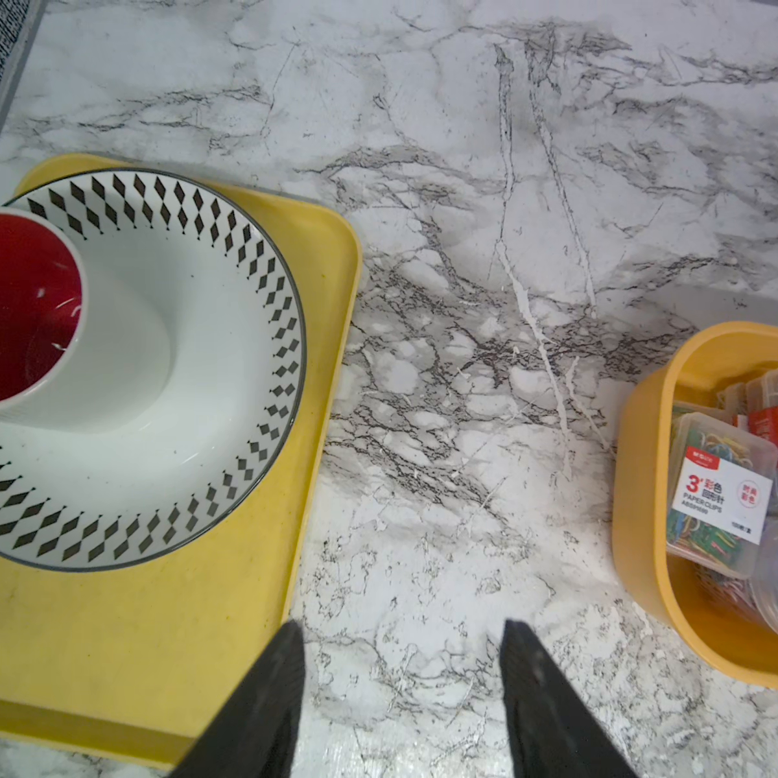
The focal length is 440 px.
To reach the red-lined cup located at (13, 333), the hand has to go left.
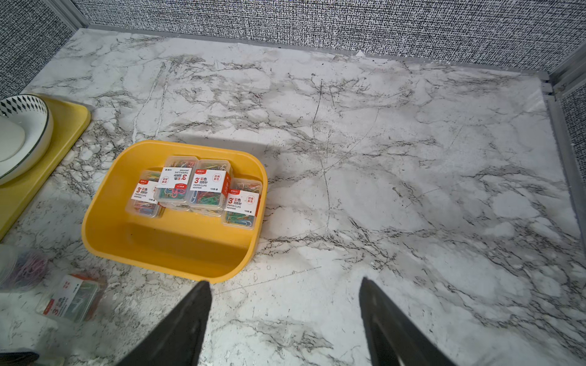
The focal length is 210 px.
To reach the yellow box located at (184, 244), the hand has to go left.
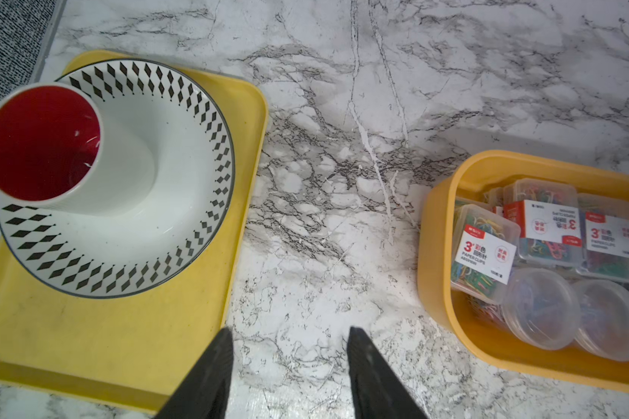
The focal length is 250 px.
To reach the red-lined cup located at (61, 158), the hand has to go left.
